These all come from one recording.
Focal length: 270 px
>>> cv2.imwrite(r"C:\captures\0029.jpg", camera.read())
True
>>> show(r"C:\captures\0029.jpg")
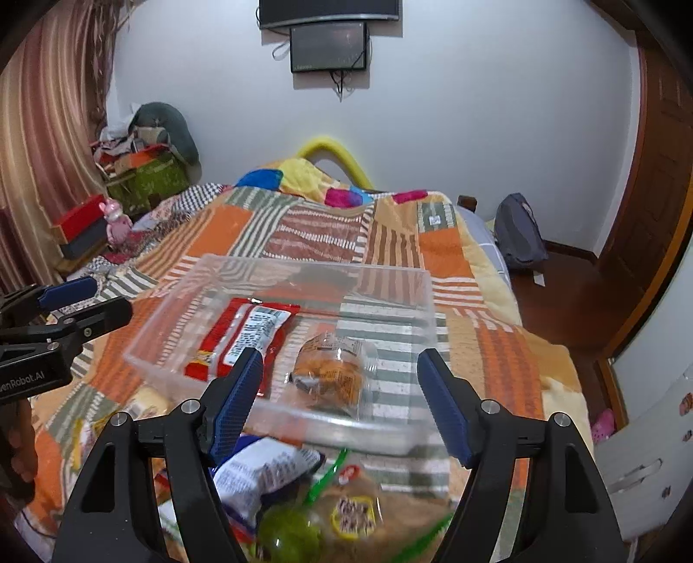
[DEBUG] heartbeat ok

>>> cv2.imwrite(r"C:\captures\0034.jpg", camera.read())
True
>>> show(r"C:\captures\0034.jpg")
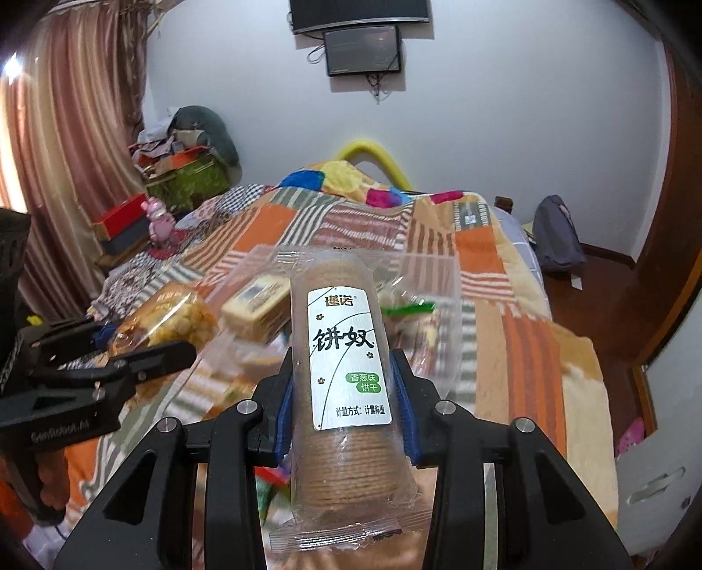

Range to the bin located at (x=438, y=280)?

280 mm, roughly.

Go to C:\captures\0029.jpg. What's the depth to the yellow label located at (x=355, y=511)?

I'd say 119 mm.

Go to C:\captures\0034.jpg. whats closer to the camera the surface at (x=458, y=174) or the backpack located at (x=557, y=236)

I'd say the backpack located at (x=557, y=236).

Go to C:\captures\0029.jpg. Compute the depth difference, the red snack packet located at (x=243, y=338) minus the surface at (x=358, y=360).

It's 36 mm deeper.

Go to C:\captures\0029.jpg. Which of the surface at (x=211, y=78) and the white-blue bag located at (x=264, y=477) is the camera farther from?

The surface at (x=211, y=78) is the farther one.

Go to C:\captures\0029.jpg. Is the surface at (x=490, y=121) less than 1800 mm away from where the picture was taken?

Yes

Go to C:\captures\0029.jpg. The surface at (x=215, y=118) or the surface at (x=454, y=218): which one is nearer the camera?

I'd say the surface at (x=454, y=218).

